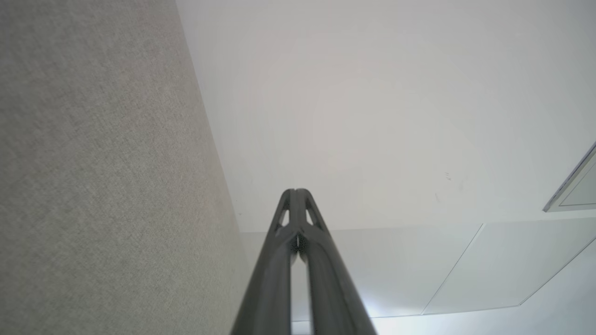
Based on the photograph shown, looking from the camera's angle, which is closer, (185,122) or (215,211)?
(185,122)

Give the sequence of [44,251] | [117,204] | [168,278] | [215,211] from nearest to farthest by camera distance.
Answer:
[44,251] < [117,204] < [168,278] < [215,211]

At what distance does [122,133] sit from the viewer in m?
0.187

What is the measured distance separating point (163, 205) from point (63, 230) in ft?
0.338

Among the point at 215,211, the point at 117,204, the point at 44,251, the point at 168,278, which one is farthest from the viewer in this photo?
the point at 215,211

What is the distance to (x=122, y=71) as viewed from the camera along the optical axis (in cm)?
19.1

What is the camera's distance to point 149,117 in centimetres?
22.5

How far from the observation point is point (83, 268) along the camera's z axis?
0.149 meters

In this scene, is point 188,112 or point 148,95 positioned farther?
point 188,112

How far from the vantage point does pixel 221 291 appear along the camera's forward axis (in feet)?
1.352

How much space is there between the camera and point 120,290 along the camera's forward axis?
180 millimetres

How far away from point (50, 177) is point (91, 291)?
8.7 centimetres

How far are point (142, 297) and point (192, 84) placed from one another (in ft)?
0.895

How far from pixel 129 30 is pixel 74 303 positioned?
22.4cm

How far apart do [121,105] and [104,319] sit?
0.559 feet

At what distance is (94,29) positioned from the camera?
0.540ft

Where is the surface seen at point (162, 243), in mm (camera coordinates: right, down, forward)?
(-139, 87, 235)

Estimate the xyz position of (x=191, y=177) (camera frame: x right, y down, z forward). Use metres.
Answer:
(-0.142, 0.024, 0.308)

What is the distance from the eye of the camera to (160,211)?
233mm

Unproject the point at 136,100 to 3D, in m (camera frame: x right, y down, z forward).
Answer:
(-0.147, -0.055, 0.207)

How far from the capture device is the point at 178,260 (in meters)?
0.265

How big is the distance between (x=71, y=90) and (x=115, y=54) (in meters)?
0.058
